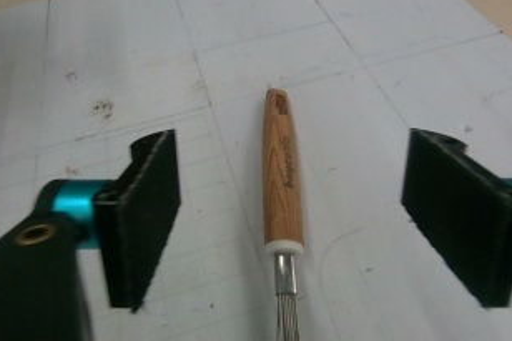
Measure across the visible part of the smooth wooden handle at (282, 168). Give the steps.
True span ≈ 2.0 cm
Edges: (262, 169), (297, 168)
Span in pixels = sqrt((297 - 262)^2 + (169 - 168)^2) = 35 px
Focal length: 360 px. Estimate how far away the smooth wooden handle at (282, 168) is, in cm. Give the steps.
Distance = focal length * true span / span in pixels = 360 * 2.0 / 35 = 20.6 cm
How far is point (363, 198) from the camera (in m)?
0.22
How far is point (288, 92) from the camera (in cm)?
27.3
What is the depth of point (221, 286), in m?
0.19
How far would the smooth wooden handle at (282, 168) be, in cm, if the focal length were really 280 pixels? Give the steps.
Distance = focal length * true span / span in pixels = 280 * 2.0 / 35 = 16.0 cm
